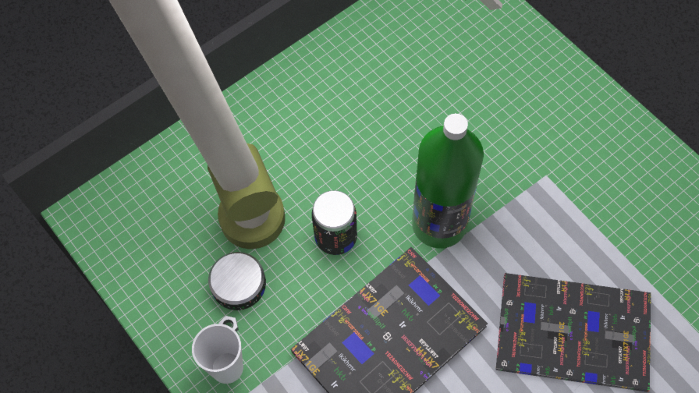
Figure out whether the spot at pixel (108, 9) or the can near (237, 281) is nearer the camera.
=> the can near (237, 281)
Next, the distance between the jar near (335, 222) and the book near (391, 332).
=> 0.6ft
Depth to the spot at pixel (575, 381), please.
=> 4.4ft
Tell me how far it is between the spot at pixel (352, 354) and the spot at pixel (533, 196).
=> 1.3ft
